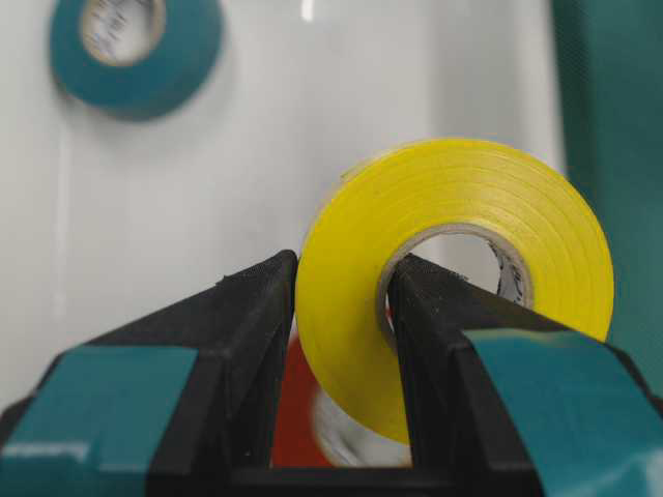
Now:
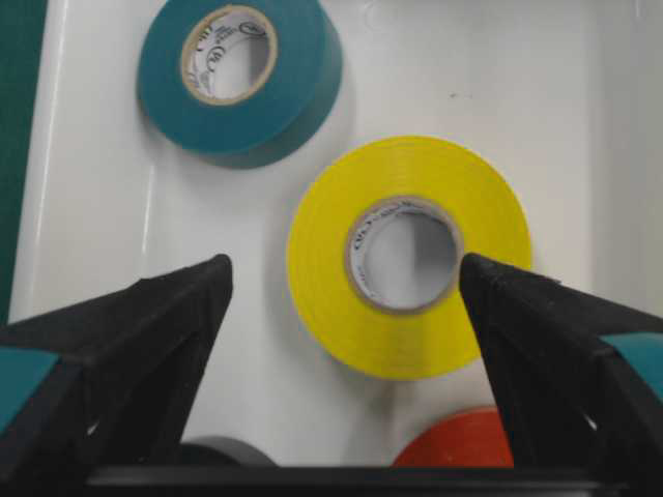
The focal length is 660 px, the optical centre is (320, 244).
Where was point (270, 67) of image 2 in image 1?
[160, 32]
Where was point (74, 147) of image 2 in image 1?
out of view
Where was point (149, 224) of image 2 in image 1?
[66, 175]
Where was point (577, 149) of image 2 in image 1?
[418, 88]
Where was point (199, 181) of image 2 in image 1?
[108, 135]
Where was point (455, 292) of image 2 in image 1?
moved
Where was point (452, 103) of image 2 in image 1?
[317, 55]
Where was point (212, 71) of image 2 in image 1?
[115, 38]
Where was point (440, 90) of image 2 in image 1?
[308, 45]
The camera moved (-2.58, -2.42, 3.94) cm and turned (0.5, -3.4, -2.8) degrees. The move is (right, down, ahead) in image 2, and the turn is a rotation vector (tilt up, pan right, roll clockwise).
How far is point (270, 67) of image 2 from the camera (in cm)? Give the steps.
Same point in image 1: (160, 32)
Lens distortion: small
Corrected for the turn = (160, 32) rotated by (-0.5, 3.4, 2.8) degrees = (211, 34)
Shift in x = 211 − 270 = -59 px
Pixels from centre = 211 − 320 = -109 px
Depth = (focal length × move right − pixels from centre × move ahead) / shift = (660 × (-2.58) − (-109) × 3.94) / (-59) = (-1702.8 − (-429.46)) / (-59) = -1273.34 / (-59) = 21.6 cm
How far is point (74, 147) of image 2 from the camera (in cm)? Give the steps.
Same point in image 1: out of view, so can't triangulate
Depth ≈ 22.7 cm
